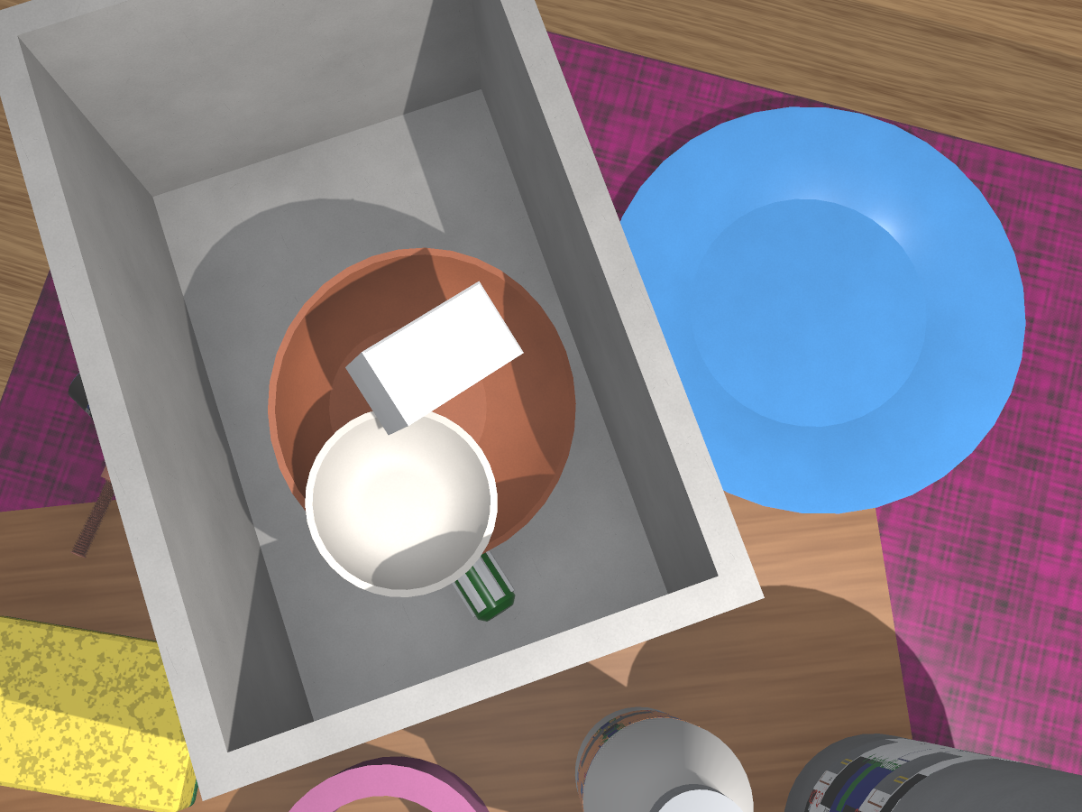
Between the bolt at column 95, row 517 and the block at column 434, row 358, the object deeper in the scene is the bolt.
Between the plate at column 829, row 305 and pixel column 21, row 200, the object deeper in the scene is pixel column 21, row 200.
Between pixel column 821, row 297 and pixel column 417, row 349, the object deeper in the scene is pixel column 821, row 297.
The bowl at column 401, row 504 appears at a camera distance of 543 mm.
Pixel column 724, row 481 is at a depth of 592 mm.
Pixel column 788, row 752 has a depth from the camera of 583 mm.
